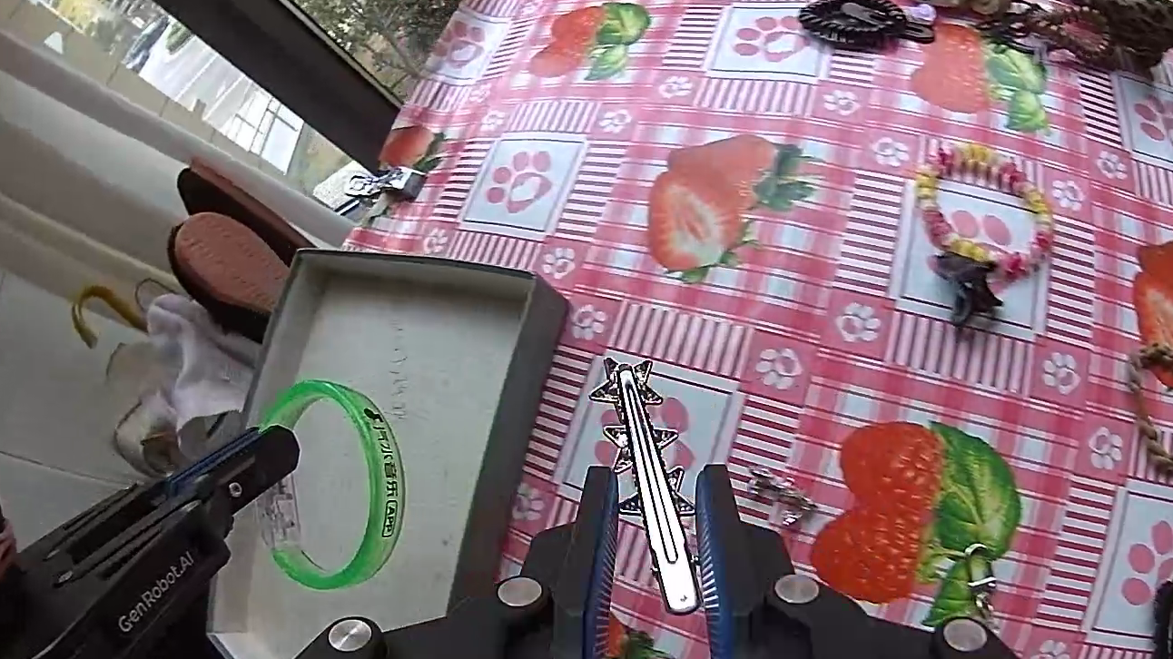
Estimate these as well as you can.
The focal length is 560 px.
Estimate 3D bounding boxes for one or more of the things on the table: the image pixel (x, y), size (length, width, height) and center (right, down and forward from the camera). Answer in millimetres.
- black hair clip: [970, 278]; [32, 23, 26]; [159, -22, 194] mm

